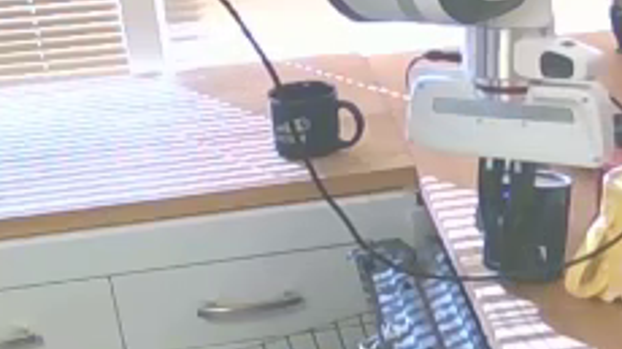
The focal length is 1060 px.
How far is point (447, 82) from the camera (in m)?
0.998
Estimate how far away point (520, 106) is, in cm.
97.5
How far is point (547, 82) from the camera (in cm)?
94.6
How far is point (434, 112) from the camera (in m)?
1.013
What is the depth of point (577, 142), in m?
0.955
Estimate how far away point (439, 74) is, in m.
1.002
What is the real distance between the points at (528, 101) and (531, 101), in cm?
0.3
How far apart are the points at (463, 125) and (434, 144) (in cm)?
3.8
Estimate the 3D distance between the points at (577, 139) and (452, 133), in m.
0.125
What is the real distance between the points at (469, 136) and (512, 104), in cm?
5.4
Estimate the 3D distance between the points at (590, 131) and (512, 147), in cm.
8.0
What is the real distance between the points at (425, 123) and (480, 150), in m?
0.061
